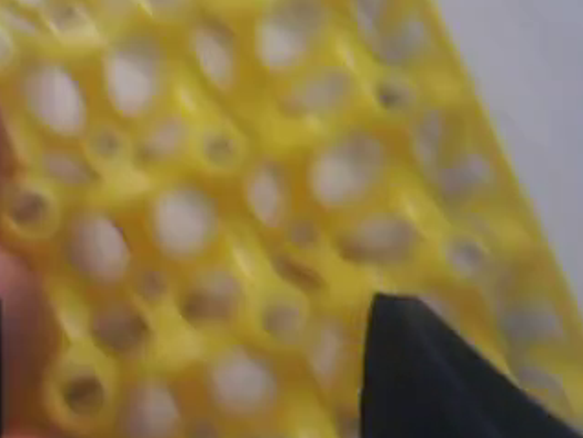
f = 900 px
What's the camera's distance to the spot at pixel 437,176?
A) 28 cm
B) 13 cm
A) 28 cm
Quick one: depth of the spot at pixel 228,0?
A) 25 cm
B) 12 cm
A) 25 cm
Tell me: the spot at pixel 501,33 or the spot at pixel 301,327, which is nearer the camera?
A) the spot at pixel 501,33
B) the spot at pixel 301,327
B) the spot at pixel 301,327
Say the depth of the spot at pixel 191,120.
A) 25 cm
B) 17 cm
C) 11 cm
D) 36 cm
A) 25 cm
